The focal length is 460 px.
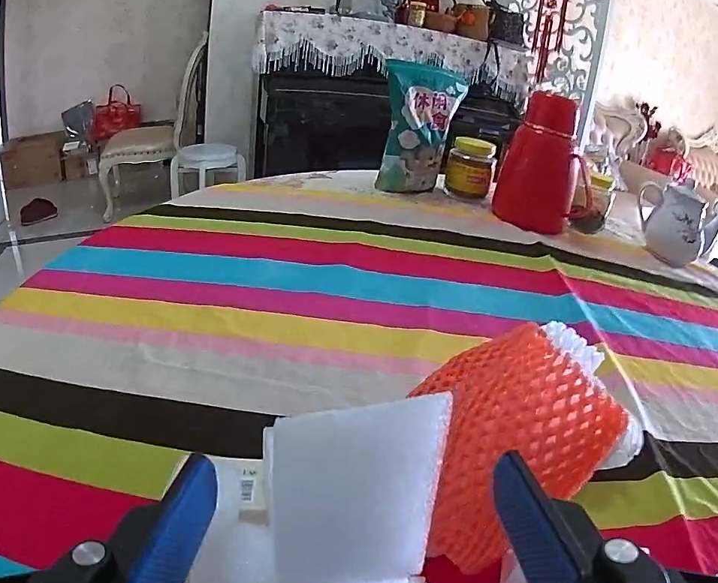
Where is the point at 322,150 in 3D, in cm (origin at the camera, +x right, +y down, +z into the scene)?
(-19.7, -77.7, 246.0)

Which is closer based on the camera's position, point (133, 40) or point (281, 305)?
point (281, 305)

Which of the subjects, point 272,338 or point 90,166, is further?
point 90,166

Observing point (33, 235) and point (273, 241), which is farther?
point (33, 235)

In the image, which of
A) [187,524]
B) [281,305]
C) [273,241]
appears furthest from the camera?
[273,241]

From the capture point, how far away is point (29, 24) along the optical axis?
2.633 metres

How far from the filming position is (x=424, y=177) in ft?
2.608

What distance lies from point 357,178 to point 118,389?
643mm

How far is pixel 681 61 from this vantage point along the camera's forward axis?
3072 mm

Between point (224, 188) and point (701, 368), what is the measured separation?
73.9cm

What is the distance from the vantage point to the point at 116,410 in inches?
11.54

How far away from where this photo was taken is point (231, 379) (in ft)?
1.117

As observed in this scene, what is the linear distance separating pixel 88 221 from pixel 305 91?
1505 millimetres

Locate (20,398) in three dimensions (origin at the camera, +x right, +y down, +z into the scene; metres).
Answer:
(-0.263, 0.075, 0.283)

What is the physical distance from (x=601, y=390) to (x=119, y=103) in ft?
13.210

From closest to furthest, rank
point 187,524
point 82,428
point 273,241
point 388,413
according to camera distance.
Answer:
point 187,524 → point 388,413 → point 82,428 → point 273,241

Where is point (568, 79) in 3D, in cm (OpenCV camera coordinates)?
(113.0, -118.3, 215.9)

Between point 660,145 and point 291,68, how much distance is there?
9.901ft

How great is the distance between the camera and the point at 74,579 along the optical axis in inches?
2.26

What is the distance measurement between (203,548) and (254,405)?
0.195m

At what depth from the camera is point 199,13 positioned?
3.110m

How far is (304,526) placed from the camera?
125 mm

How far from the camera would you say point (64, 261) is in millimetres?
472
